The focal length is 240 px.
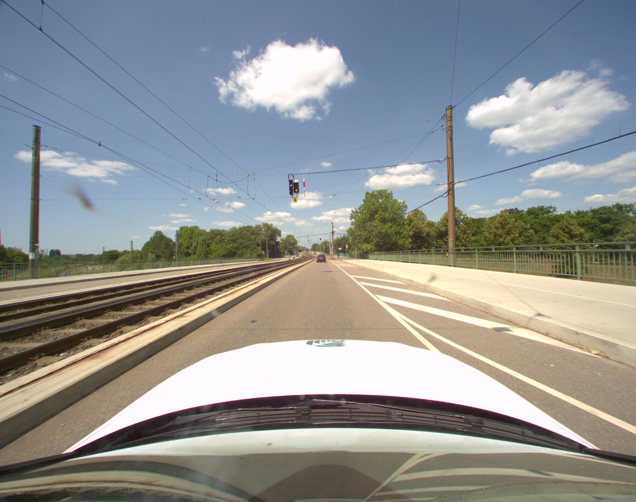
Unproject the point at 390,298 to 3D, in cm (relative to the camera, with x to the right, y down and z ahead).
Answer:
(219, 154, 761)

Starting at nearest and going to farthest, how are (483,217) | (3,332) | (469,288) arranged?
(3,332)
(469,288)
(483,217)

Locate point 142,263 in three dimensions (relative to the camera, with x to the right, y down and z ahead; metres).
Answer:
(-20.98, 1.65, 27.72)

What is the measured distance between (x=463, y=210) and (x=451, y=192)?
43461 millimetres

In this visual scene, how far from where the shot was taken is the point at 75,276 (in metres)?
19.5

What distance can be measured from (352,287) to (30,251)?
78.7 feet

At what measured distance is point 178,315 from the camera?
5165mm

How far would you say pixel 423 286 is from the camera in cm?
944

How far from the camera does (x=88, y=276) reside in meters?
18.7

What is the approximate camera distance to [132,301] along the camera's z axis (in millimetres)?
6842

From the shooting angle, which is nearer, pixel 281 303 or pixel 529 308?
pixel 529 308

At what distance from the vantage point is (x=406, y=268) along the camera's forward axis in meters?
15.9

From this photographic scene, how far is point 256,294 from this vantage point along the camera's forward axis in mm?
8667

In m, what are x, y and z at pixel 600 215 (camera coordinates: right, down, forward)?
(59.50, -7.22, 50.95)

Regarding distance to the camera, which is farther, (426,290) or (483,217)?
(483,217)

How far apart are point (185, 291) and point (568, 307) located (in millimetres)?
11210

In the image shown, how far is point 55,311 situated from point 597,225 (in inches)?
3162

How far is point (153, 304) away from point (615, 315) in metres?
10.6

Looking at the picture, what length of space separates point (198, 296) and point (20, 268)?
1948 cm

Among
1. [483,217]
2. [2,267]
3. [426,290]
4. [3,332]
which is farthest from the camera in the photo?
[483,217]

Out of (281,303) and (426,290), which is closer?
(281,303)

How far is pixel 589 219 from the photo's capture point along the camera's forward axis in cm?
5263

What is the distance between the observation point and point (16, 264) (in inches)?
643
